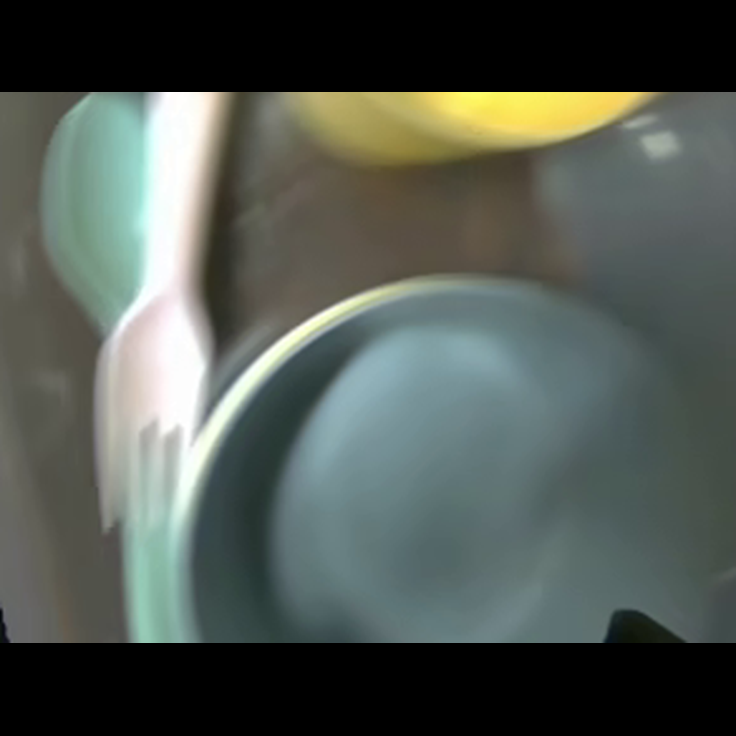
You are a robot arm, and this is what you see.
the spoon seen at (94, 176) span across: 2.6 centimetres
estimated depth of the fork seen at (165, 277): 20.9 centimetres
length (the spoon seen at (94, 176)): 5.8 centimetres
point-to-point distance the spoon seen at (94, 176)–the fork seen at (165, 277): 3.3 centimetres
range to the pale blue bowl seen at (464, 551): 20.9 centimetres
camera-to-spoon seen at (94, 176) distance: 21.2 centimetres
